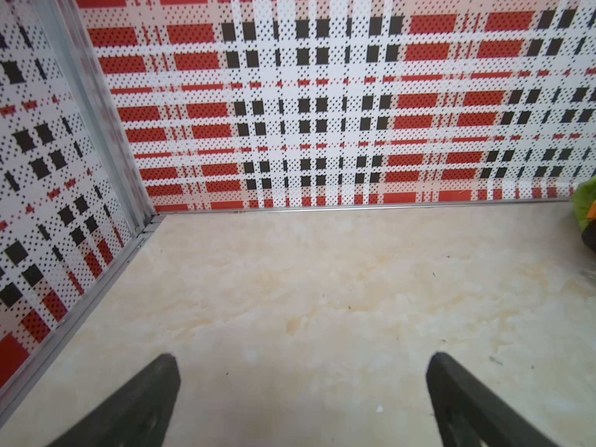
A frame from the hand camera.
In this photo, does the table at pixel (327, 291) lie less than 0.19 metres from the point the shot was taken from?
no
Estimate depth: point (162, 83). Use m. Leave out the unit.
0.425
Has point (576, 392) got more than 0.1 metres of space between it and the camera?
yes
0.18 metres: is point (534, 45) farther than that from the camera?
yes
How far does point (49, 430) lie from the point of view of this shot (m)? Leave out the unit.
0.223
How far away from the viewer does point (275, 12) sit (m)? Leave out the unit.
0.378
